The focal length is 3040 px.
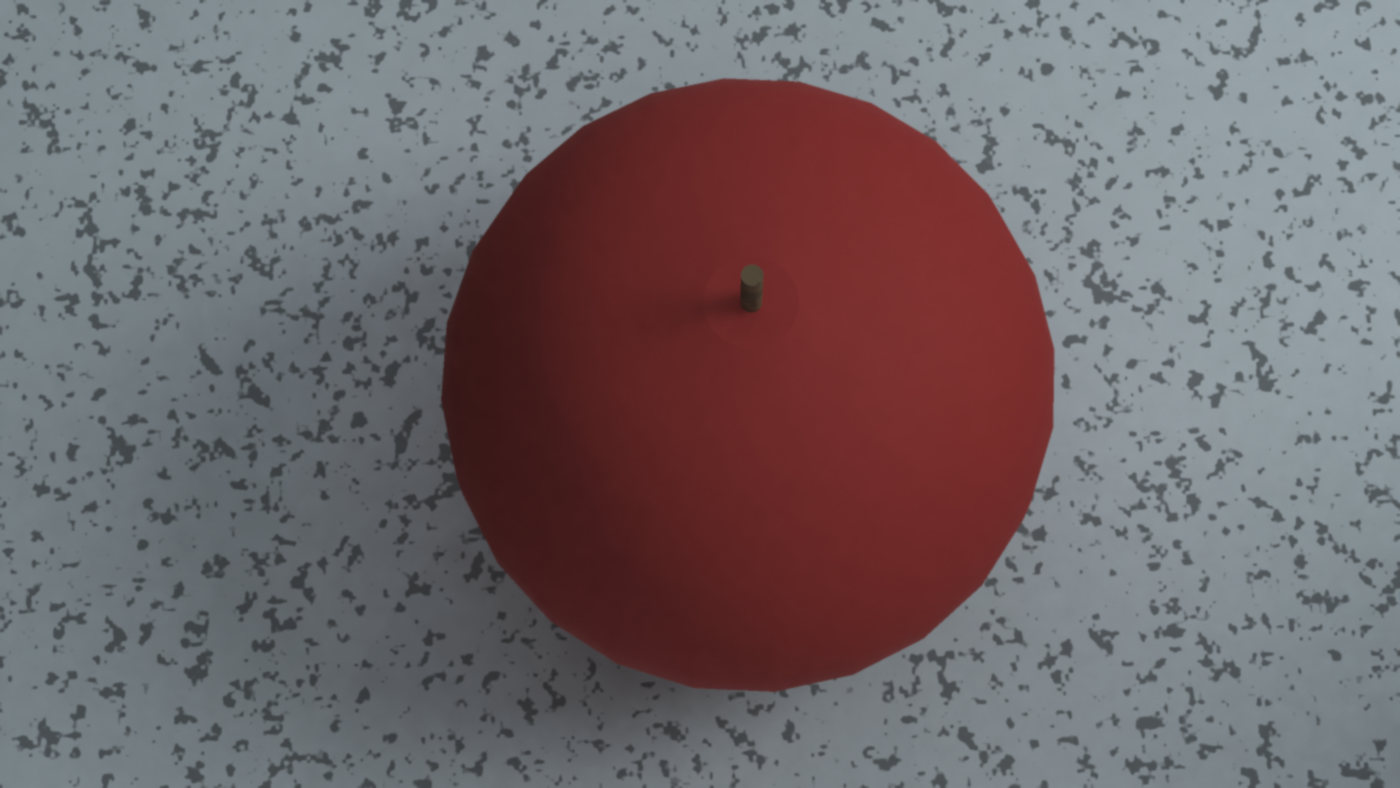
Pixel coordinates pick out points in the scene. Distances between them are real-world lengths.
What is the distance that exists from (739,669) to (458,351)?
51 mm

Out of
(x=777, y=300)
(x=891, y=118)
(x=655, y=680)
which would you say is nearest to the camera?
(x=777, y=300)

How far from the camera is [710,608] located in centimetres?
35.6

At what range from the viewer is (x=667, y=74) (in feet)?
1.42

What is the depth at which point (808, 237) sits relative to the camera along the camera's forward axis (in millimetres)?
352

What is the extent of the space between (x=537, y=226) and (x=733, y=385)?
0.110 feet

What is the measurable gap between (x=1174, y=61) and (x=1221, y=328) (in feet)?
0.13

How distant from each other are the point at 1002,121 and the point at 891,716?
0.284ft

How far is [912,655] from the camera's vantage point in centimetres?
41.0

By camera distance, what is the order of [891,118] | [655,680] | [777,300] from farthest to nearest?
[655,680]
[891,118]
[777,300]

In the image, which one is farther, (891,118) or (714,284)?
(891,118)

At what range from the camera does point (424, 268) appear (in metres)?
0.42

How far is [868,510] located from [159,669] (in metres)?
0.11

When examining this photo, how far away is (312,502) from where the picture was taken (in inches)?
16.37

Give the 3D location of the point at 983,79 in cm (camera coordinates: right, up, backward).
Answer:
(4.0, 4.5, -43.2)

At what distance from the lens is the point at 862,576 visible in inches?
13.99

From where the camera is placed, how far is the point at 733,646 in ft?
1.19

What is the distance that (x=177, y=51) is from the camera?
1.422 feet

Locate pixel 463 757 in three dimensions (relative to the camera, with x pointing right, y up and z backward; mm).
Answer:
(-32, -49, -406)

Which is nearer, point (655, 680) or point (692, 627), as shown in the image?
point (692, 627)

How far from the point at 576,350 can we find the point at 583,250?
1.2cm

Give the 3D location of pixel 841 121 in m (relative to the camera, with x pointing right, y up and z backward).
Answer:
(0.017, 0.033, -0.366)

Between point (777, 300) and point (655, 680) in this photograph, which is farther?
point (655, 680)
